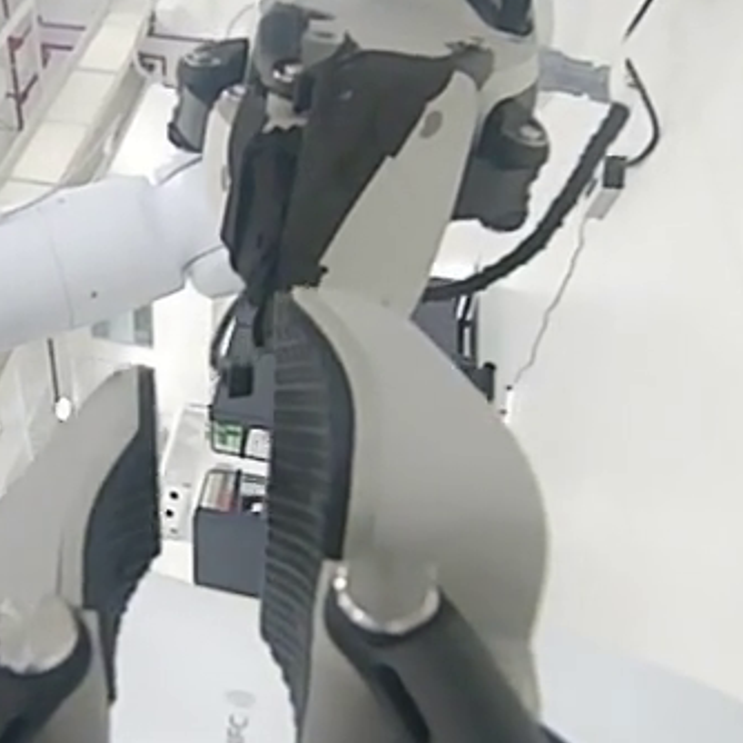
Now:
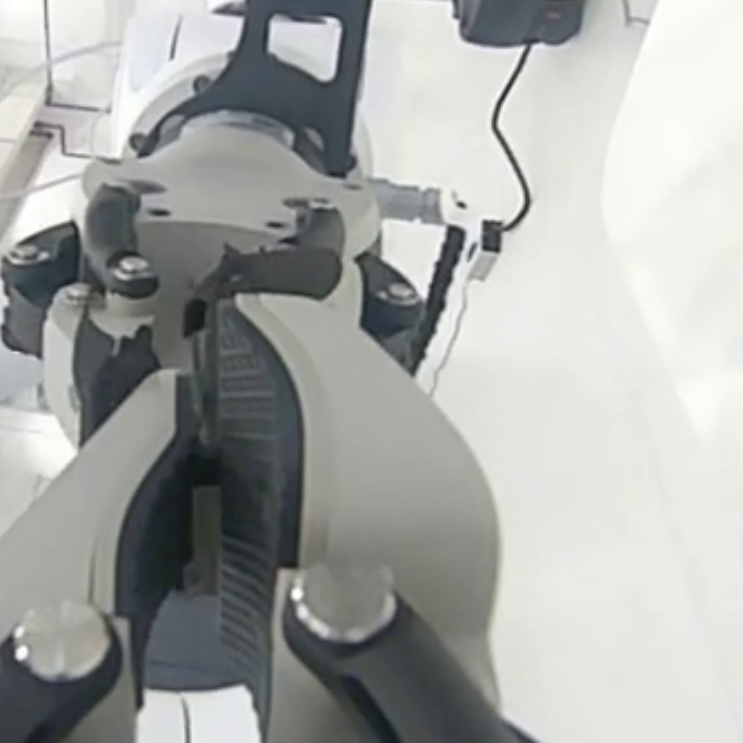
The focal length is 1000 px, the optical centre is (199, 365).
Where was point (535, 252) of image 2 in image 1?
[663, 185]
